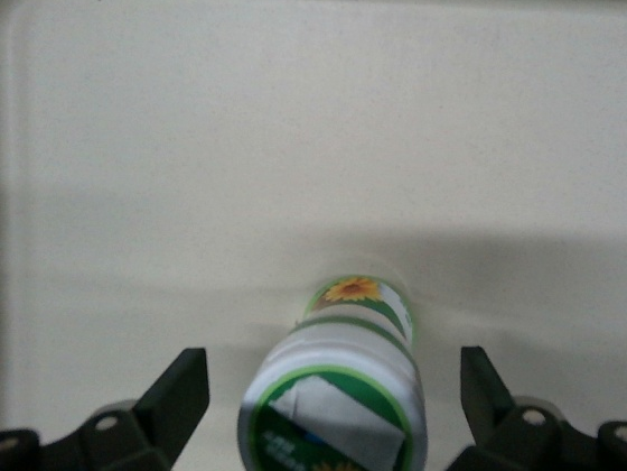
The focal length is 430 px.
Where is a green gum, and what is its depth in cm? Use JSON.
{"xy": [349, 381], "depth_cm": 11.8}
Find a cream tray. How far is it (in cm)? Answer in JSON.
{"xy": [168, 101], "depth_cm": 19.9}
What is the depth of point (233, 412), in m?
0.212
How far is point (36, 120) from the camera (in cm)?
20.5
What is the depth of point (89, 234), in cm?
20.9
